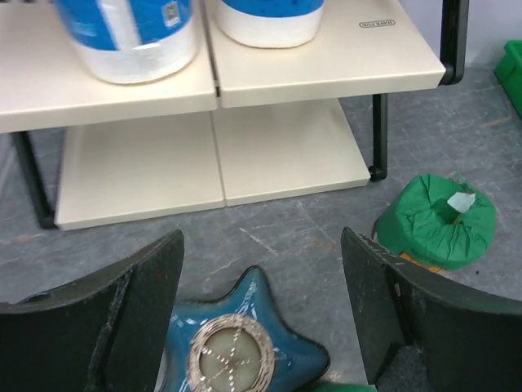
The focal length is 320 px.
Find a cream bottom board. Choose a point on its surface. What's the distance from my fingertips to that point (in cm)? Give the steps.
Where the fingertips would meet: pixel (261, 237), depth ≈ 14.9 cm
Cream bottom board: pixel (281, 150), depth ≈ 51.3 cm
Ahead = object depth - fingertip depth = 51.3 - 14.9 = 36.4 cm
Right of the fingertips ≈ 2.8 cm
Down from the fingertips ≈ -9.3 cm
Straight-line distance = √(ahead² + right² + down²) = √(36.4² + 2.8² + (-9.3)²) = 37.7 cm
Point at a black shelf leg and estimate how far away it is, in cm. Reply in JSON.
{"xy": [44, 212], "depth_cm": 42.9}
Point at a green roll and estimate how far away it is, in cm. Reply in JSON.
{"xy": [419, 226], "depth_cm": 36.7}
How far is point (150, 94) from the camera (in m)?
0.276
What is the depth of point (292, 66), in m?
0.307
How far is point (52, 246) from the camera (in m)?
0.440
